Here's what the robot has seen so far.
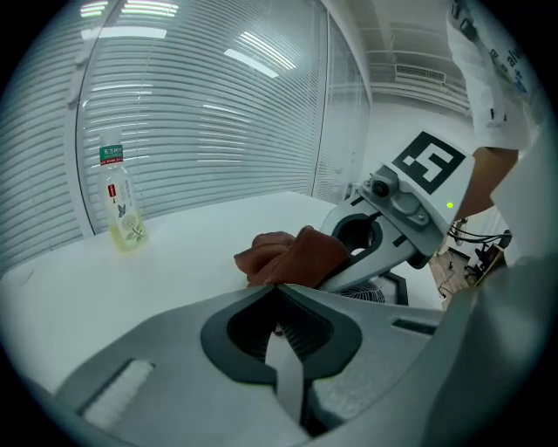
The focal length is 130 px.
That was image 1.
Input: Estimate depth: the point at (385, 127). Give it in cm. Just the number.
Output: 212.5
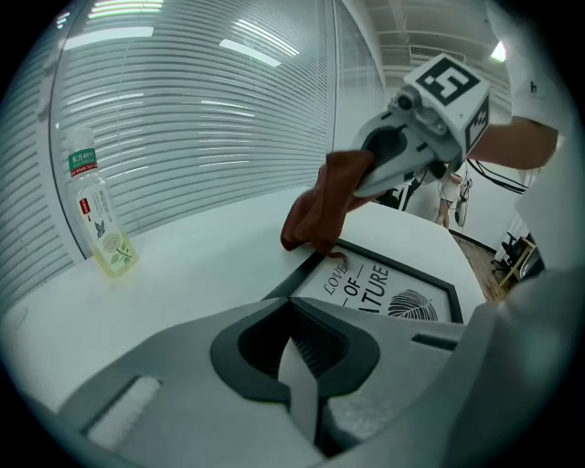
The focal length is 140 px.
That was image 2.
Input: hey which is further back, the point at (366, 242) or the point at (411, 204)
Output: point at (411, 204)
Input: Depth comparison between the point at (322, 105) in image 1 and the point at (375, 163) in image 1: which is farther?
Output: point at (375, 163) in image 1
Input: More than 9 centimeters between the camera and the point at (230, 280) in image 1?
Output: yes
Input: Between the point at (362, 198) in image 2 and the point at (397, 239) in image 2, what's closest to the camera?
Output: point at (362, 198) in image 2
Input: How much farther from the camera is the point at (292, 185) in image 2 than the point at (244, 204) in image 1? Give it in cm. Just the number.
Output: 17.9
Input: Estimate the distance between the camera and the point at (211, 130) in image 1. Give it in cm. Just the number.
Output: 33.7
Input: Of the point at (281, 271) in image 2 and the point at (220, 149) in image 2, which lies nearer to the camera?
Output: point at (281, 271) in image 2
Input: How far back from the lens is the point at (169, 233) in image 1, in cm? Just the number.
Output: 23.0
